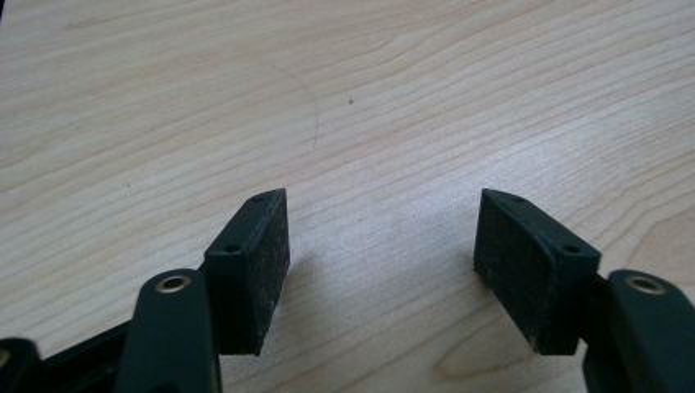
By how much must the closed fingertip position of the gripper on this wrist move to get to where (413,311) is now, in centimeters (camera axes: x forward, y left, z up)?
(1.8, -1.4, -3.6)

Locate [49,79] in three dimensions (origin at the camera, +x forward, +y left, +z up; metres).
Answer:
(0.190, 0.160, 0.063)

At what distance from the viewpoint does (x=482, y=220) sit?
0.108 metres

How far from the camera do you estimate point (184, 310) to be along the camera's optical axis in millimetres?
62

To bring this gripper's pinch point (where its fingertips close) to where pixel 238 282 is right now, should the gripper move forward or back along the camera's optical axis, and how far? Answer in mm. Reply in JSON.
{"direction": "back", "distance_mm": 39}

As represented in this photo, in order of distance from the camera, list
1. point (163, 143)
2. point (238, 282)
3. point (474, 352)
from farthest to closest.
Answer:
1. point (163, 143)
2. point (474, 352)
3. point (238, 282)

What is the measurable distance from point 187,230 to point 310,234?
0.171ft

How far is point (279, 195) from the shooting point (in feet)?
0.353

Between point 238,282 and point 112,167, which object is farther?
point 112,167

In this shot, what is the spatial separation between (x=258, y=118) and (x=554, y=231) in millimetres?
153

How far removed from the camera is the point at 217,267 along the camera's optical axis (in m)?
0.073

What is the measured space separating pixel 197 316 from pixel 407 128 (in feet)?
0.496

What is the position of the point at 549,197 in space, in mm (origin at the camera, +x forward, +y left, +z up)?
(166, -96, -1)

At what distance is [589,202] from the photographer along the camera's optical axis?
16.5cm

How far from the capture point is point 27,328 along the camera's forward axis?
12.9 centimetres

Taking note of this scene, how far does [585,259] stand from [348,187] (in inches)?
4.24

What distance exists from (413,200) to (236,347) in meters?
0.109

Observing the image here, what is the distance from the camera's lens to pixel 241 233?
0.080 meters

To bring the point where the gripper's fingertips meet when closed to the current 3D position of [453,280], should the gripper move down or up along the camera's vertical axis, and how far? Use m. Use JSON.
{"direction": "down", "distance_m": 0.027}

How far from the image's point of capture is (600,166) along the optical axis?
0.576 feet

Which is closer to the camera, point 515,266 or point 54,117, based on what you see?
point 515,266

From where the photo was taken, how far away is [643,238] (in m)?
0.155

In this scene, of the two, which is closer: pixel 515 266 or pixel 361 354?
pixel 515 266

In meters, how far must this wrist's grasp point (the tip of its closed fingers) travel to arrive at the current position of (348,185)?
0.056

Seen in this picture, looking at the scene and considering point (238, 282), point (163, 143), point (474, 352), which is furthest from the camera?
point (163, 143)

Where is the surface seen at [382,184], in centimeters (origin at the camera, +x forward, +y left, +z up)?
(17.1, -1.8, 0.6)

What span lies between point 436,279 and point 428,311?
0.045ft
